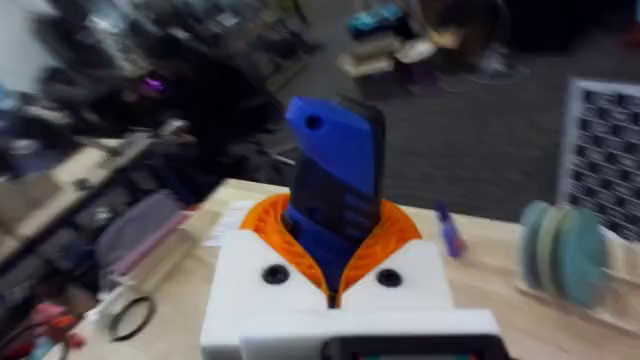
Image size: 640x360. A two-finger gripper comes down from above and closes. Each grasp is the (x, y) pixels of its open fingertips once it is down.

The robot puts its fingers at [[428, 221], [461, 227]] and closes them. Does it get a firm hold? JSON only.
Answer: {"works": true}

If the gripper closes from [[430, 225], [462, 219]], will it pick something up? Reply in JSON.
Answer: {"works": true}

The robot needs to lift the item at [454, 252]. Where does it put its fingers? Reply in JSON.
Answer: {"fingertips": [[438, 230], [456, 214]]}

